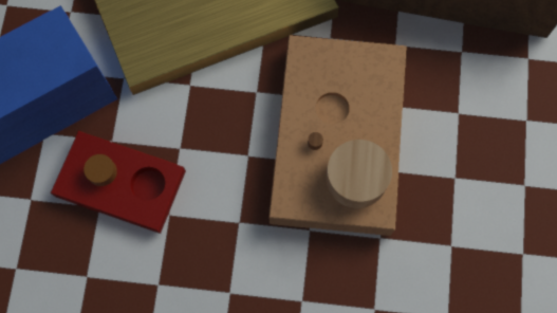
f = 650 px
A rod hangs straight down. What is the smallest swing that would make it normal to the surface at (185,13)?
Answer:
Approx. 0°
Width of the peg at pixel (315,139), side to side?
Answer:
Approx. 0.9 cm
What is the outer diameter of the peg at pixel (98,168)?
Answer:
Approx. 1.7 cm
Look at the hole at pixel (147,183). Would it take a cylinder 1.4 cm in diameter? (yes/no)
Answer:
Yes
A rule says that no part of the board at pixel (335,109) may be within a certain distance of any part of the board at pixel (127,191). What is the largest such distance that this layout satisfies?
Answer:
Approx. 5.4 cm
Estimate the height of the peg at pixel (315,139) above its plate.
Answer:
Approx. 0.7 cm
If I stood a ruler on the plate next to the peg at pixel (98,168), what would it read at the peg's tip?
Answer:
Approx. 0.8 cm
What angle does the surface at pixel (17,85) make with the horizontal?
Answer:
Approx. 0°
